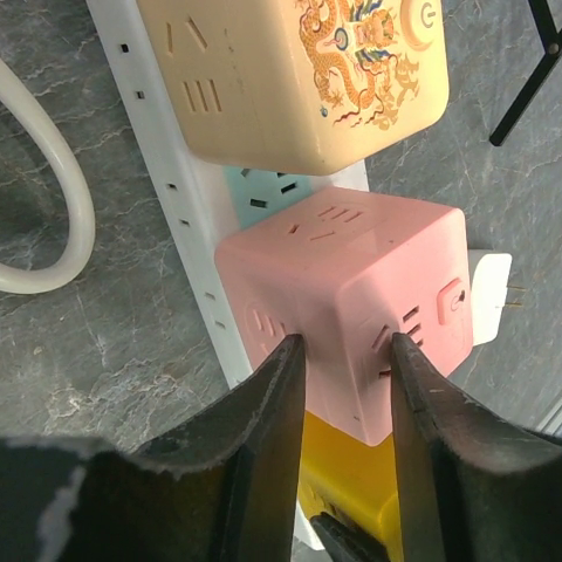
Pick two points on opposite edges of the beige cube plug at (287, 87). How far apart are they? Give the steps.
Real span: about 7.8 cm
Edges: (166, 87), (447, 87)
Span in pixels = 447 - 166 = 281 px
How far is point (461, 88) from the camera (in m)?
0.297
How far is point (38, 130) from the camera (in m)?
0.136
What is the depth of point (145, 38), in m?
0.140
